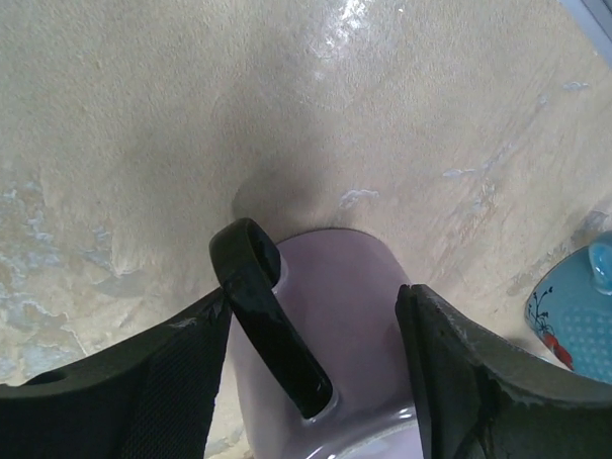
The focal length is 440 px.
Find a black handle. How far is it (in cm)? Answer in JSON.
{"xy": [244, 252], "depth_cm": 13.5}
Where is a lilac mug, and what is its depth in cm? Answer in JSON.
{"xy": [315, 345], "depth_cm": 13.9}
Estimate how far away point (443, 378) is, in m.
0.11
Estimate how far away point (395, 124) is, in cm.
17.2
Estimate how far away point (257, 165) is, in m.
0.16
